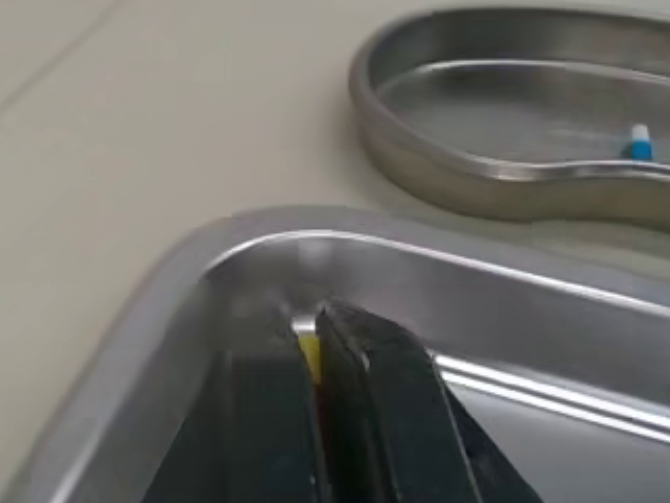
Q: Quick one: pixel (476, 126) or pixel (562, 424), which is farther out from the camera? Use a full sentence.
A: From the camera's viewpoint, the farther of pixel (562, 424) and pixel (476, 126) is pixel (476, 126).
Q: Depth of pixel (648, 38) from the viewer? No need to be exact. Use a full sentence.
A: Relative to the camera, pixel (648, 38) sits at a depth of 324 mm.
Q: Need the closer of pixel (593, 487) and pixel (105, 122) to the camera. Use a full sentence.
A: Depth-wise, of pixel (593, 487) and pixel (105, 122), the nearer is pixel (593, 487).
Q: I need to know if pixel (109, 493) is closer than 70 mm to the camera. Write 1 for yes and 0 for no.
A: 0
